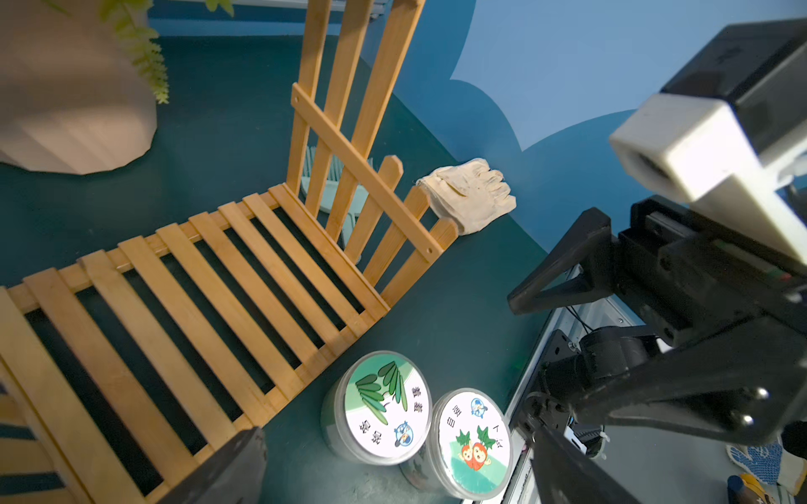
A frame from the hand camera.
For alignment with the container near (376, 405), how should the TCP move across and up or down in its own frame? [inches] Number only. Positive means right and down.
-1, 4
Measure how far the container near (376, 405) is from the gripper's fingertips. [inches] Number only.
6
